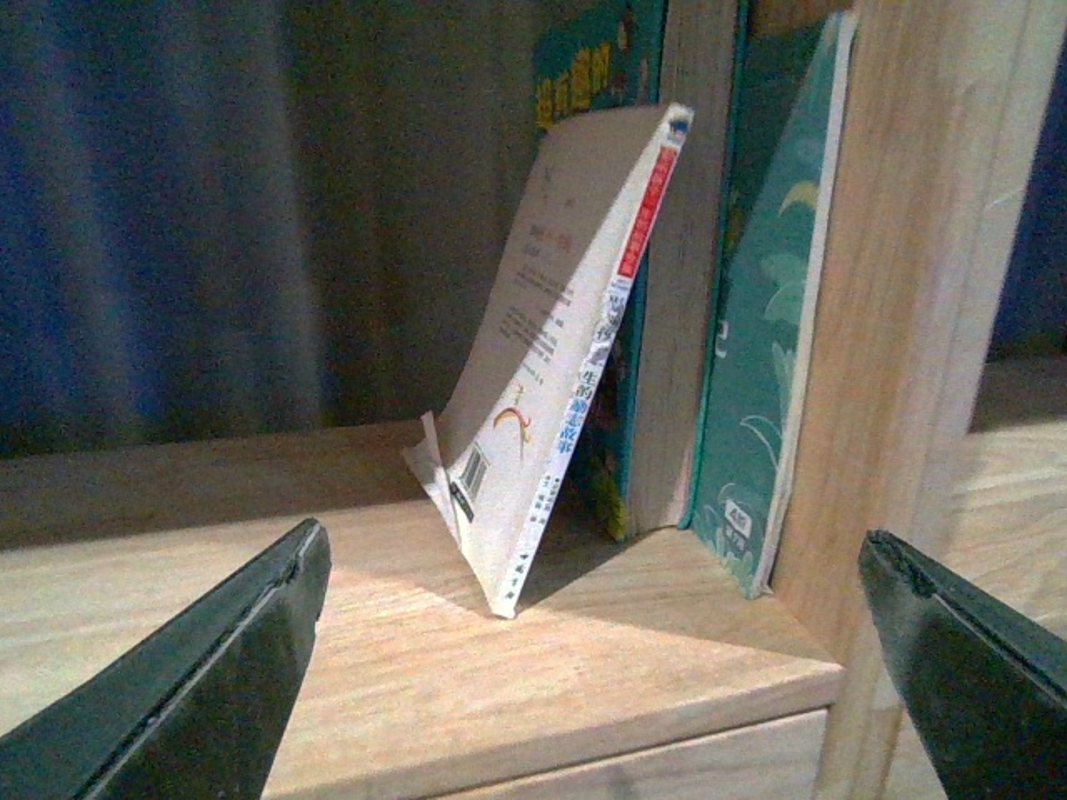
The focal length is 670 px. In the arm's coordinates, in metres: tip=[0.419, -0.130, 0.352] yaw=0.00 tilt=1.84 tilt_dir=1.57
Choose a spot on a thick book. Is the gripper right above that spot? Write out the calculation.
Thick book: pixel (684, 285)
Spot straight below the gripper: below the picture
Error right in the picture ≈ 0.057 m
Error up in the picture ≈ 0.200 m
Picture right, in the arm's axes = (cos(yaw), sin(yaw)) = (cos(0.00), sin(0.00)) = (1.000, 0.000)
Picture up, in the arm's axes = (-sin(yaw), cos(yaw)) = (0.000, 1.000)
Move = error right * picture right + error up * picture up = 0.057 * (1.000, 0.000) + 0.200 * (0.000, 1.000) = (0.057, 0.200) m
Target = tip + move = (0.419, -0.130) + (0.057, 0.200) = (0.476, 0.070) m
Length of the move = sqrt(0.057^2 + 0.200^2) = 0.208 m
Lined up (within 0.02 m)? 0.208 >= 0.02, so no
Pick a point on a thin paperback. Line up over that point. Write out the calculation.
Thin paperback: pixel (566, 369)
Spot straight below the gripper: below the picture
Error right in the picture ≈ 0.004 m
Error up in the picture ≈ 0.158 m
Picture right, in the arm's axes = (cos(yaw), sin(yaw)) = (cos(0.00), sin(0.00)) = (1.000, 0.000)
Picture up, in the arm's axes = (-sin(yaw), cos(yaw)) = (0.000, 1.000)
Move = error right * picture right + error up * picture up = 0.004 * (1.000, 0.000) + 0.158 * (0.000, 1.000) = (0.004, 0.158) m
Target = tip + move = (0.419, -0.130) + (0.004, 0.158) = (0.423, 0.028) m
Length of the move = sqrt(0.004^2 + 0.158^2) = 0.158 m
Already lined up (within 0.02 m)? 0.158 >= 0.02, so no
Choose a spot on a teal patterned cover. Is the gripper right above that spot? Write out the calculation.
Teal patterned cover: pixel (771, 334)
Spot straight below the gripper: below the picture
Error right in the picture ≈ 0.084 m
Error up in the picture ≈ 0.165 m
Picture right, in the arm's axes = (cos(yaw), sin(yaw)) = (cos(0.00), sin(0.00)) = (1.000, 0.000)
Picture up, in the arm's axes = (-sin(yaw), cos(yaw)) = (0.000, 1.000)
Move = error right * picture right + error up * picture up = 0.084 * (1.000, 0.000) + 0.165 * (0.000, 1.000) = (0.084, 0.165) m
Target = tip + move = (0.419, -0.130) + (0.084, 0.165) = (0.503, 0.035) m
Length of the move = sqrt(0.084^2 + 0.165^2) = 0.185 m
Lined up (within 0.02 m)? 0.185 >= 0.02, so no
